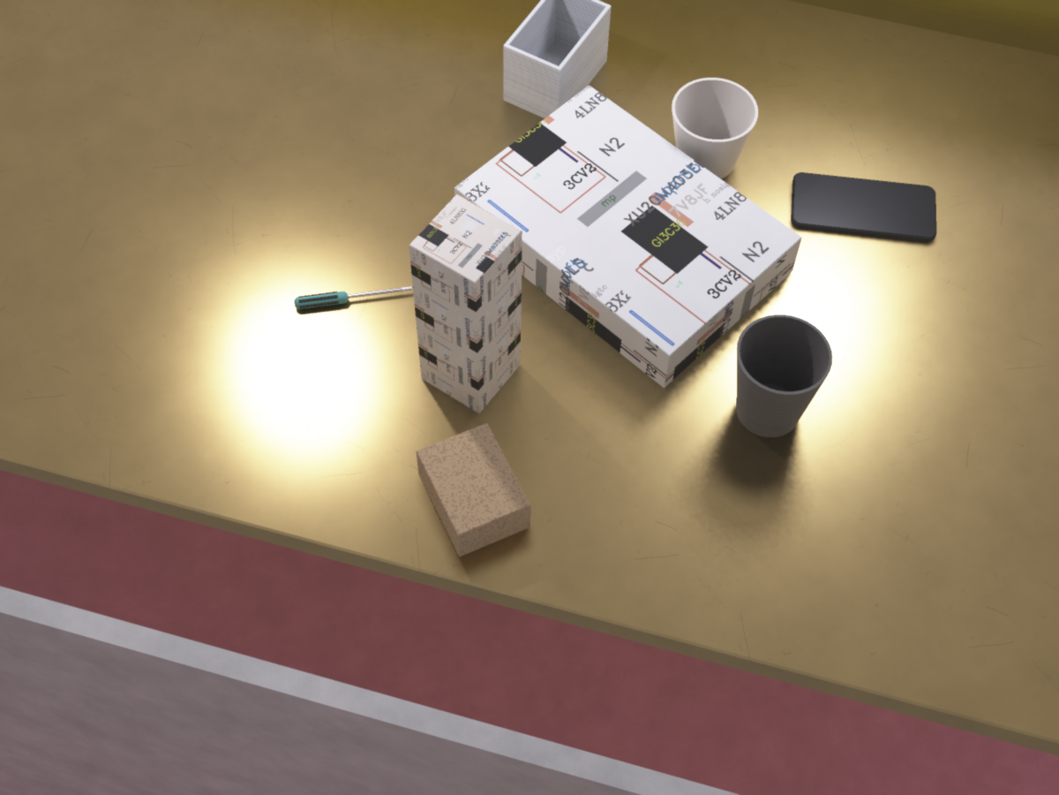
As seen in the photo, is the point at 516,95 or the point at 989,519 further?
the point at 516,95

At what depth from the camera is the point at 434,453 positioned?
131.4 centimetres

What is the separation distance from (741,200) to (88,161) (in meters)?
0.695

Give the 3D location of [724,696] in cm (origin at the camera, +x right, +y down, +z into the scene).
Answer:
(29.7, 45.4, 219.7)

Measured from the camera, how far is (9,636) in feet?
3.843

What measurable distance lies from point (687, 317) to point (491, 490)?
10.24 inches

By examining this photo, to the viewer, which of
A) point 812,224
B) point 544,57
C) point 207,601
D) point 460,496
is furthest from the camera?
point 207,601

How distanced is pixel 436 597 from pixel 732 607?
1050 millimetres

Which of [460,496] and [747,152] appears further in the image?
[747,152]

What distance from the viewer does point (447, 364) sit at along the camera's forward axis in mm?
1351

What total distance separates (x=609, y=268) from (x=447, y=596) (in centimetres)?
99.3

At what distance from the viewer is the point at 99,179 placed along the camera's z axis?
5.040 ft

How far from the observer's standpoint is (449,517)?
1.281 m

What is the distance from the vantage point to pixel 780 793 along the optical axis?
211.9cm

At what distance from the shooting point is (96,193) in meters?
1.527

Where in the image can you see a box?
(633, 233)

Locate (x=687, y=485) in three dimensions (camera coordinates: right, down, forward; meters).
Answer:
(0.147, 0.082, 1.351)

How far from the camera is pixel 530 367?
141.8cm
